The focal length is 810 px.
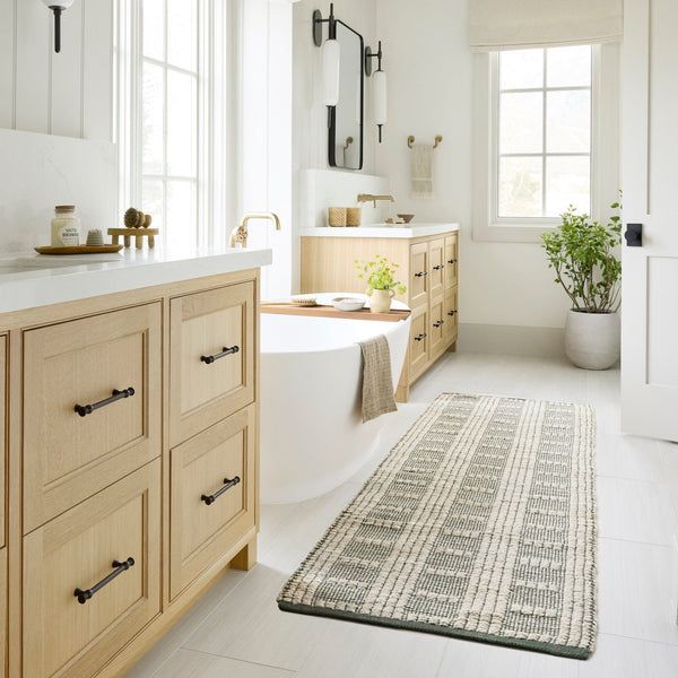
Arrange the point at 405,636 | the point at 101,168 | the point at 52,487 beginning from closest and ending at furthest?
the point at 52,487, the point at 405,636, the point at 101,168

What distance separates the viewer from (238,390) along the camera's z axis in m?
2.11

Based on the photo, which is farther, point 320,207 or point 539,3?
point 539,3

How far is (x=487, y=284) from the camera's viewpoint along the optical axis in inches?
229

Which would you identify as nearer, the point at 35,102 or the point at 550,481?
the point at 35,102

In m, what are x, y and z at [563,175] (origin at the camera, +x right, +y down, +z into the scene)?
(1.57, -1.14, 5.64)

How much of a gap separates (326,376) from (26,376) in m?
1.55

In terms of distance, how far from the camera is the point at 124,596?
163 centimetres

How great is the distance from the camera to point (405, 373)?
4.30 meters

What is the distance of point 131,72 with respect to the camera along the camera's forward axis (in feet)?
10.1

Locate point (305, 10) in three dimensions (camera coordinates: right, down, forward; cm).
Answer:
(-18, -178, 436)

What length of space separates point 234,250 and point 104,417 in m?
0.69

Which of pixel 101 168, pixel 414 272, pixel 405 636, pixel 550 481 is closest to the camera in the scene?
pixel 405 636

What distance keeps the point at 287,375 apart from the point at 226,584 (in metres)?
0.73

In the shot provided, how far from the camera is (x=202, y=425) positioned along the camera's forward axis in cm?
192

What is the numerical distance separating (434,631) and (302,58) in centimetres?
327

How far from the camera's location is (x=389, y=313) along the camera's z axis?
3.82 m

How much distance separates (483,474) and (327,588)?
3.80 feet

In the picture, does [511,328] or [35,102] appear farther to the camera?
[511,328]

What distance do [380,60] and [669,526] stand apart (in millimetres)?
3929

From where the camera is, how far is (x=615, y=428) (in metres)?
3.84

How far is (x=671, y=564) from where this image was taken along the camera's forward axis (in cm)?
234

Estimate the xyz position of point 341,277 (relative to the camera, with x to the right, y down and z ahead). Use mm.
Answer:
(16, -341, 4461)
